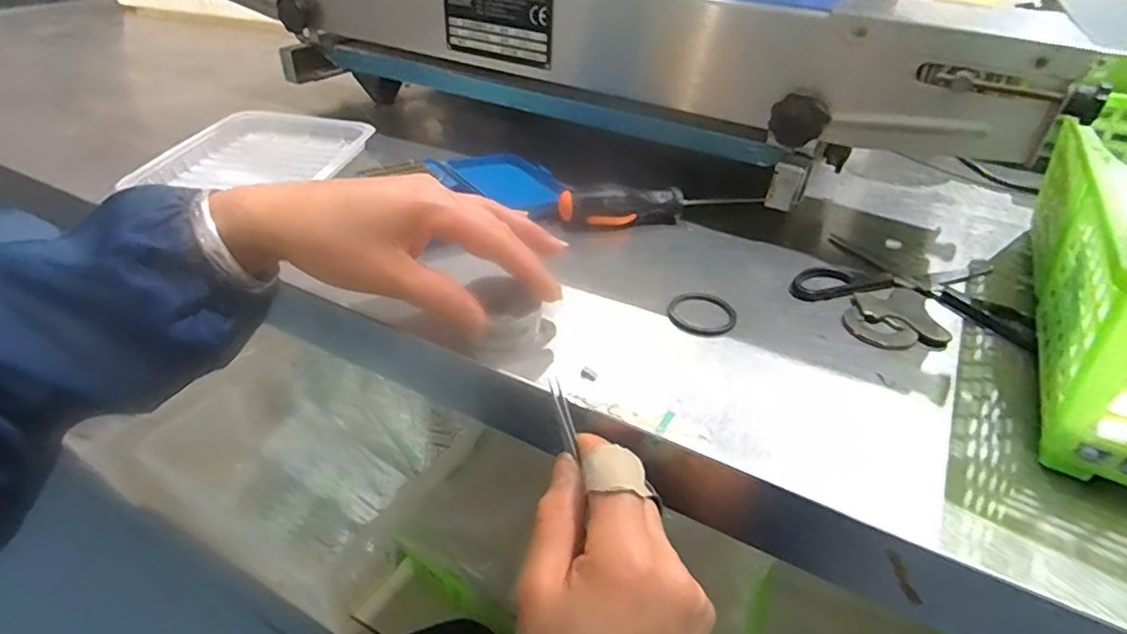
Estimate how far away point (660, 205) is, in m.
0.446
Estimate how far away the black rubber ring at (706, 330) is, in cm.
36.6
